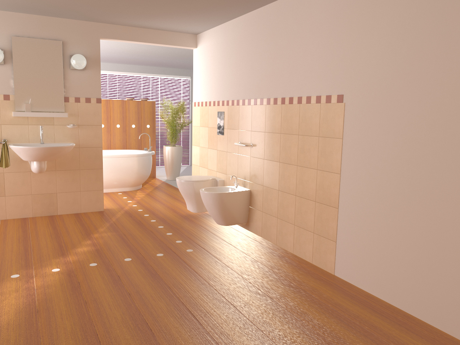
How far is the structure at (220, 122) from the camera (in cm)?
475.6
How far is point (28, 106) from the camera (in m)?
4.365
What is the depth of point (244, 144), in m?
4.219
